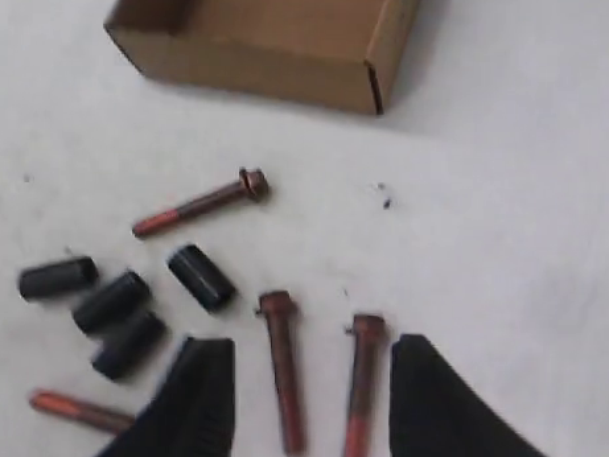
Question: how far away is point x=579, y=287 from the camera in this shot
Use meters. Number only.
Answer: 0.285

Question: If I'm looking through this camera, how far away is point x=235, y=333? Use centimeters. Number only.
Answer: 30.6

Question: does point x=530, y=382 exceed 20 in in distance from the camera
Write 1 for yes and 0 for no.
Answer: 0

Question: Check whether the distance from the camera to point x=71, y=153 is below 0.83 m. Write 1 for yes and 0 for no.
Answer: 1

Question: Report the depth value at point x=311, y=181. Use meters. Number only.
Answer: 0.328

